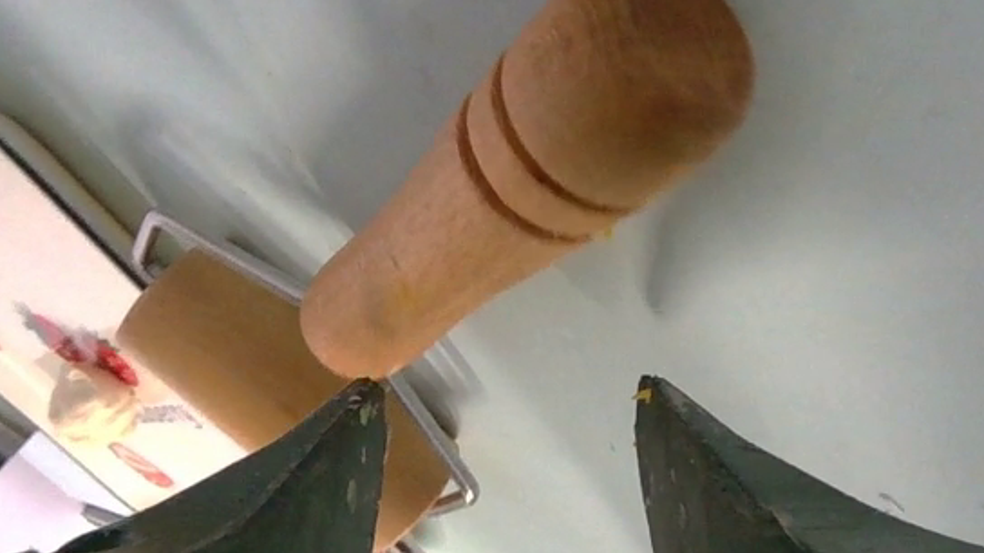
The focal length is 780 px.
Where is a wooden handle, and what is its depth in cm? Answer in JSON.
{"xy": [605, 105], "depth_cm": 9.8}
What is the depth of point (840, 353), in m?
0.134
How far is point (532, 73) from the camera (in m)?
0.102
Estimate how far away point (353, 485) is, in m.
0.113
